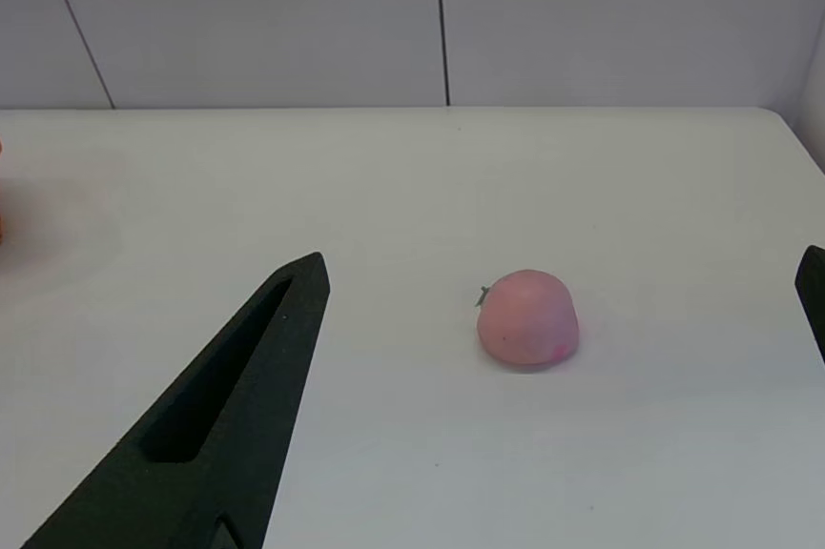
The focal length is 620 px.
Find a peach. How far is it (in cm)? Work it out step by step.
Location: (527, 317)
Edges: (513, 272), (538, 369)
Span in pixels = sqrt((538 - 513)^2 + (369 - 272)^2) = 100 px
Physical span: about 5.9 cm
Distance from the camera = focal length * physical span / span in pixels = 620 * 5.9 / 100 = 36.6 cm
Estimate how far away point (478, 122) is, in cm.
65.6
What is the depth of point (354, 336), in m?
0.40
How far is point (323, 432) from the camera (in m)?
0.34
